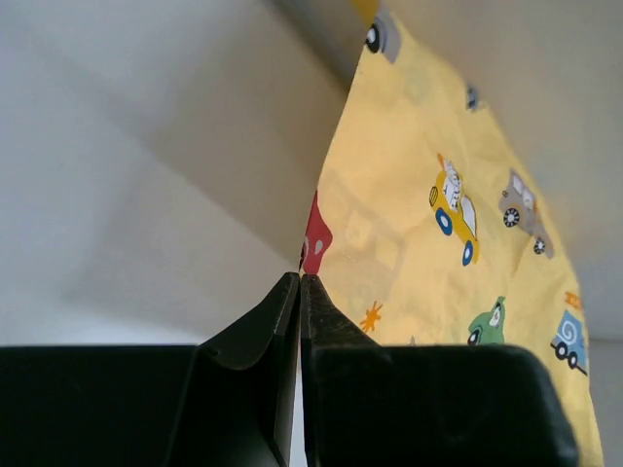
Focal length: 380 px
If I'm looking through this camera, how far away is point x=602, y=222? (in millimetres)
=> I'd say 510 millimetres.
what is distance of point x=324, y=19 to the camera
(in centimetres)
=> 38.8 centimetres.
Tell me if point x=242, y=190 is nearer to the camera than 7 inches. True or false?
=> false
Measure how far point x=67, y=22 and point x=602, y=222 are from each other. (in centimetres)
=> My estimate is 61.9 centimetres.
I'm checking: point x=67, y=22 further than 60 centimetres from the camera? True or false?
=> false
